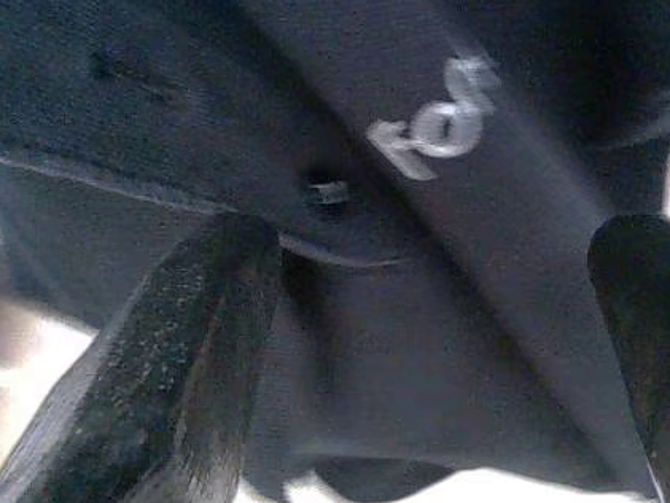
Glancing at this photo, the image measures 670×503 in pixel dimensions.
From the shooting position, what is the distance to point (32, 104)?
0.085 m

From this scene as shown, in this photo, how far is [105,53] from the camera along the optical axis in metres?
0.087

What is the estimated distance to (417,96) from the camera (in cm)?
9.2

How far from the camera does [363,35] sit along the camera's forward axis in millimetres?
86

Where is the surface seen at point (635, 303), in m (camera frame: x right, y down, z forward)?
(0.039, 0.007, 0.082)

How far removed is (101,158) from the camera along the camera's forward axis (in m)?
0.089

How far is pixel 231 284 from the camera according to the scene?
0.078m

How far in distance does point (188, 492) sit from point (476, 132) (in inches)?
2.44

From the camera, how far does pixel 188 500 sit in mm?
64

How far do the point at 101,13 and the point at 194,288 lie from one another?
40 millimetres

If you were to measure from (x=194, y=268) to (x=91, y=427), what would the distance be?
2.4 cm

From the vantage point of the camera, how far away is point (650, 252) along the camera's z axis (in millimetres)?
81

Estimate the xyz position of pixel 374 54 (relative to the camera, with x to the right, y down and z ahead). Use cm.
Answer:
(0.6, -2.7, 8.7)

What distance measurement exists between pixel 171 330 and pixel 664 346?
55mm

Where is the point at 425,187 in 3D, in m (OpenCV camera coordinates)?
(0.015, -0.010, 0.102)

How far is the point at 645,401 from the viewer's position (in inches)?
3.04
